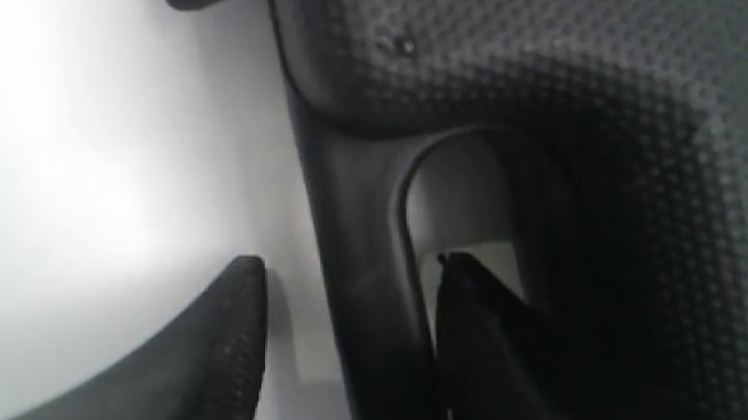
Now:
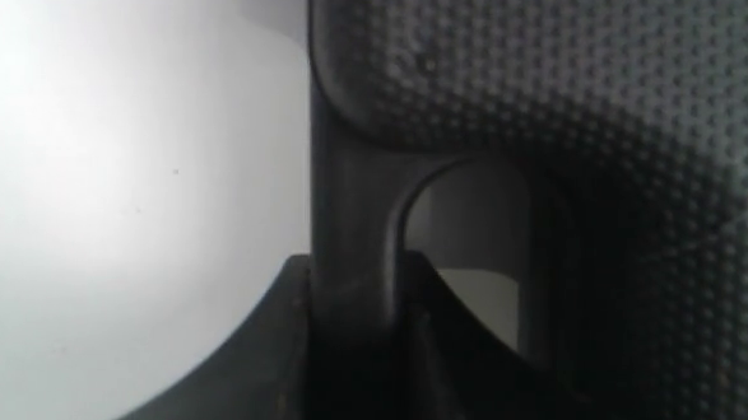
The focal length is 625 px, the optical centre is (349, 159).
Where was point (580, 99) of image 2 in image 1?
moved
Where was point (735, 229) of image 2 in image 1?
moved
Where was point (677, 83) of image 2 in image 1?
moved
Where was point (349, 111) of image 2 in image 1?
moved
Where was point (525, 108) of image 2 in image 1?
moved
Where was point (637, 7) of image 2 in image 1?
moved
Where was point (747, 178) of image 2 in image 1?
moved
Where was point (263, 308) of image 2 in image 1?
on the gripper
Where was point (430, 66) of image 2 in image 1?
moved
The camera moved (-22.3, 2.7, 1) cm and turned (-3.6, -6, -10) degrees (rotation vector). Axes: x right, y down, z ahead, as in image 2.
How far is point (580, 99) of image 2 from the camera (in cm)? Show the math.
Same point in image 1: it moved, so can't triangulate
Depth: about 7.6 cm
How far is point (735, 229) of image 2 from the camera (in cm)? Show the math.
Same point in image 1: it moved, so can't triangulate
Depth: about 7.7 cm
